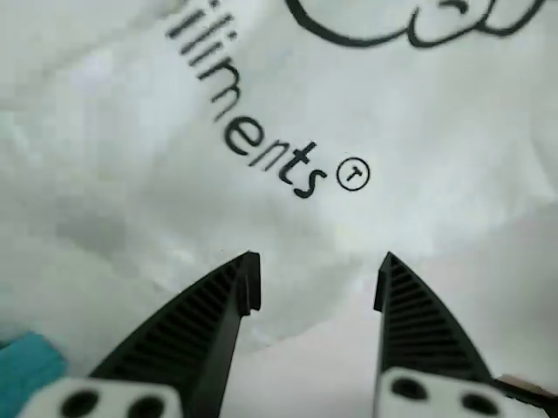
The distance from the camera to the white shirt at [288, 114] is 6 inches.
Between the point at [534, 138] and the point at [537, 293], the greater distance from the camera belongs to the point at [537, 293].
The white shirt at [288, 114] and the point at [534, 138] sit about 4 inches from each other.
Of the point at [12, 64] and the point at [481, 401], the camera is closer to the point at [481, 401].
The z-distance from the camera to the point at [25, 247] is 6 inches.
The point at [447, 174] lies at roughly 6 inches from the camera.
